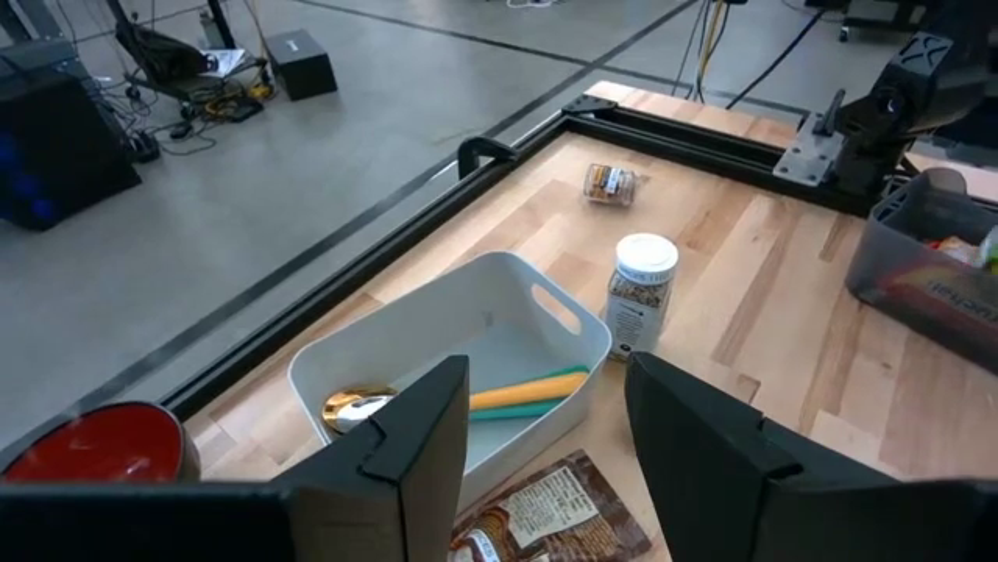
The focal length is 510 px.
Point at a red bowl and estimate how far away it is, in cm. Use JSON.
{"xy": [127, 444], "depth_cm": 34.2}
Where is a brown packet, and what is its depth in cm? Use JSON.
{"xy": [555, 520], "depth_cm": 33.0}
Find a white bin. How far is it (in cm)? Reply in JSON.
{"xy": [473, 314], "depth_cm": 43.8}
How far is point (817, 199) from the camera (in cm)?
57.0
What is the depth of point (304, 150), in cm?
247.5
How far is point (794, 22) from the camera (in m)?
3.525
